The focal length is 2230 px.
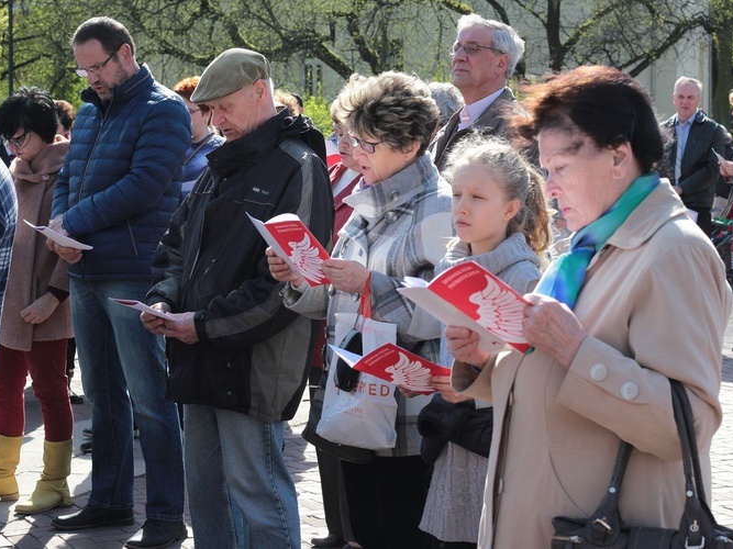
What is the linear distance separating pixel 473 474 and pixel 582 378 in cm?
239

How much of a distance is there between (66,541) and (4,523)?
647 mm

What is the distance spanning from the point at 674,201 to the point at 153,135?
18.6ft

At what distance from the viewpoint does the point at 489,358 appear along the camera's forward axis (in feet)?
17.9

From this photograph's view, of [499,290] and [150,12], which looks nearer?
[499,290]

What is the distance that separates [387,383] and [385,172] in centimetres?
87

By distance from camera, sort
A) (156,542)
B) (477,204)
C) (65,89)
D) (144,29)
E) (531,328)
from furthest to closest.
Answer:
1. (65,89)
2. (144,29)
3. (156,542)
4. (477,204)
5. (531,328)

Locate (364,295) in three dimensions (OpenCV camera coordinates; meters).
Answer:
(-0.01, 0.07, 7.39)

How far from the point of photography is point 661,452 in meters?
4.56

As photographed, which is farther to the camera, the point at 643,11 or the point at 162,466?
the point at 643,11

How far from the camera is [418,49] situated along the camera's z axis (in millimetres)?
50723

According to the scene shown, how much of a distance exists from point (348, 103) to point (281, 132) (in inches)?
23.8

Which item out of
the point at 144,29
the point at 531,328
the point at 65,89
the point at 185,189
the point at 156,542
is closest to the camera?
the point at 531,328

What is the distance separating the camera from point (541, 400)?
489 centimetres

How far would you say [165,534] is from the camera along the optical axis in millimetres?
10174

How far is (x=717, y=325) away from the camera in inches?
182

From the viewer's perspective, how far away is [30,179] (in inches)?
474

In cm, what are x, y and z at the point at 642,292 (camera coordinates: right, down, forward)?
(57, 4, 462)

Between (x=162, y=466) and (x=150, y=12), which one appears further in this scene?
(x=150, y=12)

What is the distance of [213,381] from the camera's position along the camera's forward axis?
319 inches

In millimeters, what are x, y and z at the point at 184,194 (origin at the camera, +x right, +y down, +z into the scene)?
(-1078, -471, 13172)

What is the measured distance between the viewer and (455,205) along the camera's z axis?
705 centimetres

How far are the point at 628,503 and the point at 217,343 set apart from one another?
11.8 ft
